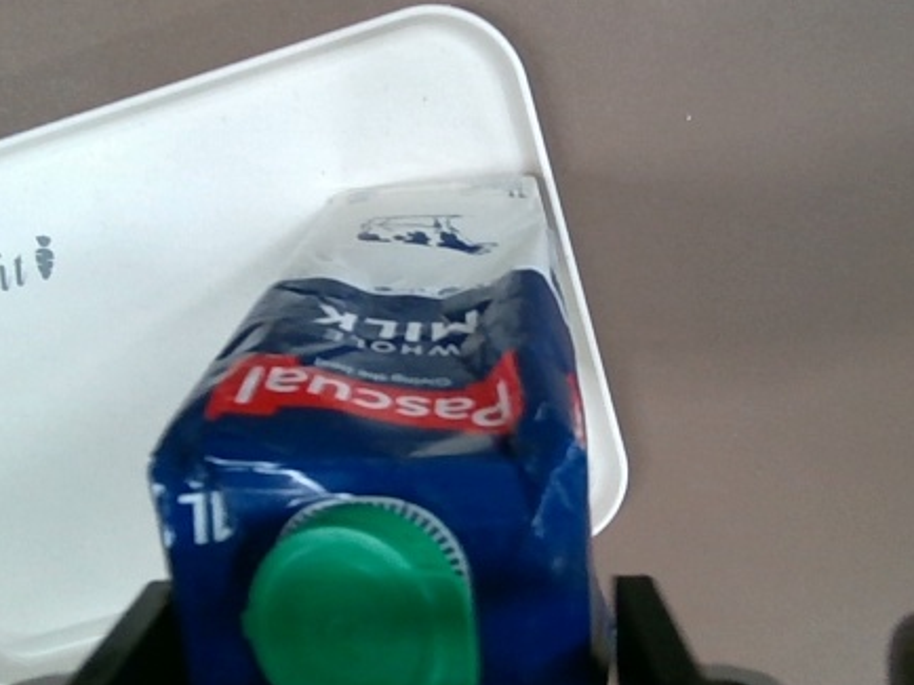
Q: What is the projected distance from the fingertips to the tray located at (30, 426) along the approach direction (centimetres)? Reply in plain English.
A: Around 16.4 cm to go.
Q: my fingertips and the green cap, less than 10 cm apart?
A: Yes
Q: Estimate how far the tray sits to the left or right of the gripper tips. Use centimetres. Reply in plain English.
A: Roughly 15.9 cm to the left.
